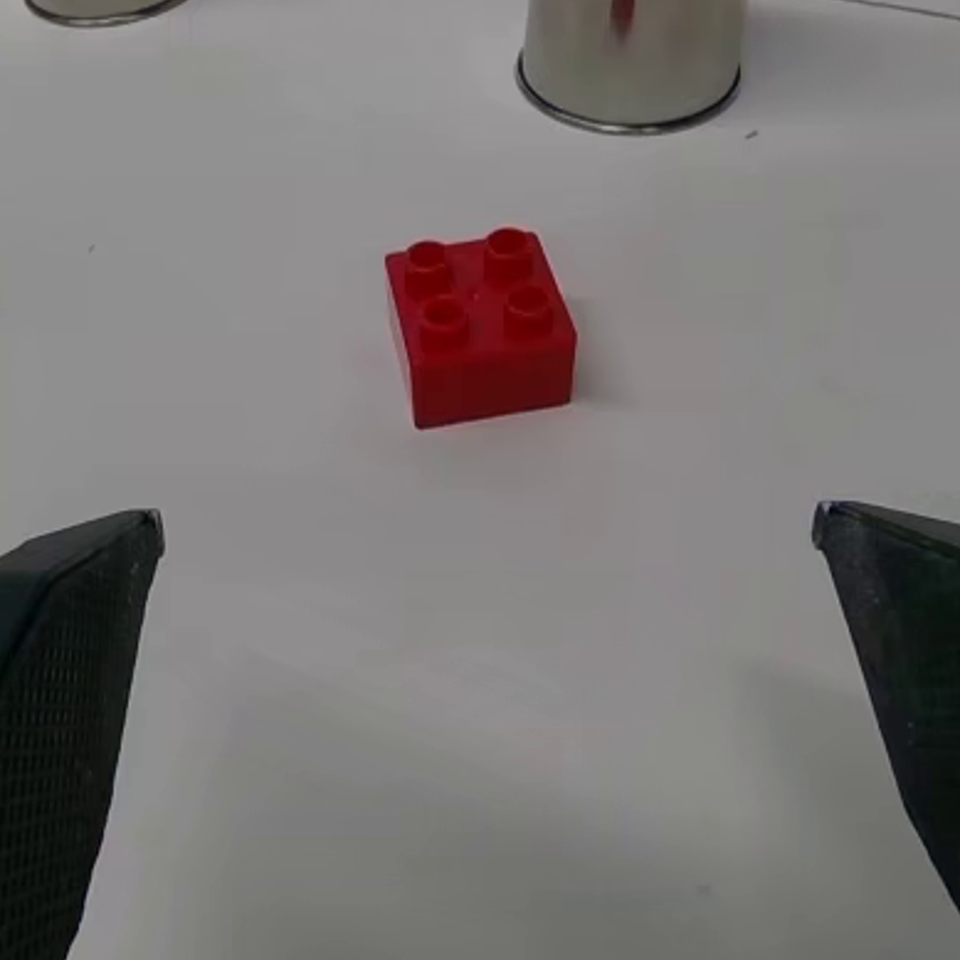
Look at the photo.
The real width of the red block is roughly 1.2 inches.
